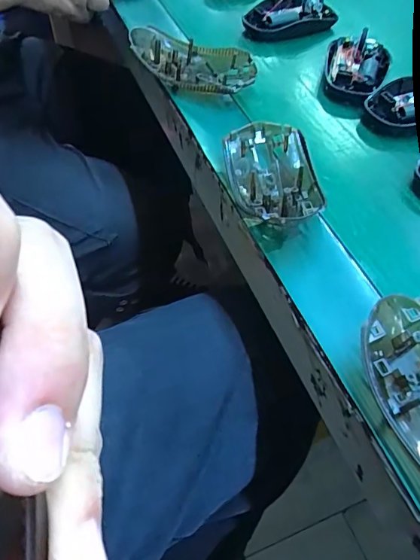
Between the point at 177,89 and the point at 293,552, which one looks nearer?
the point at 177,89

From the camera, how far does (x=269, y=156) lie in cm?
33.1

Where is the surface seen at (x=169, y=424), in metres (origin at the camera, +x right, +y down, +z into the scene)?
(-0.027, 0.098, 0.301)

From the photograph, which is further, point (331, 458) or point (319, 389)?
point (331, 458)

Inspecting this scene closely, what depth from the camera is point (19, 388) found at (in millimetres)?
71

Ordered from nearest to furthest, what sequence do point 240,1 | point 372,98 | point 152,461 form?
point 152,461 < point 372,98 < point 240,1

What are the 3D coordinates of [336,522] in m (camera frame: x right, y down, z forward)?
(0.243, 0.466, 0.846)

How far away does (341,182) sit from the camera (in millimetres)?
332

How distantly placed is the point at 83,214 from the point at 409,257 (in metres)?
0.371

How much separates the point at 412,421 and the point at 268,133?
224 millimetres

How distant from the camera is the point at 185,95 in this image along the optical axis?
38.5cm

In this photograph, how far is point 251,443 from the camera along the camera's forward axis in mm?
330

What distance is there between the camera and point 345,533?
832mm

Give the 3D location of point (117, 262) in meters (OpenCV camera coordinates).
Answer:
(-0.116, -0.022, 0.548)

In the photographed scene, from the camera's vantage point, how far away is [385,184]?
0.331 metres

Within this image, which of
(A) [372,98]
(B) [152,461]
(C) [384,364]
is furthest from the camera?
(A) [372,98]

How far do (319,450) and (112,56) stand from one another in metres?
0.902

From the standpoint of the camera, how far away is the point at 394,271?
11.14 inches

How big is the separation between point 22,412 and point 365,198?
30.2 cm

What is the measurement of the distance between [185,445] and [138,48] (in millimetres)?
327

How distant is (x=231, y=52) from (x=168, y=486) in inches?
14.13

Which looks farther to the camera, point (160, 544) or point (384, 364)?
point (160, 544)

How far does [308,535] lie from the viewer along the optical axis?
0.841 meters
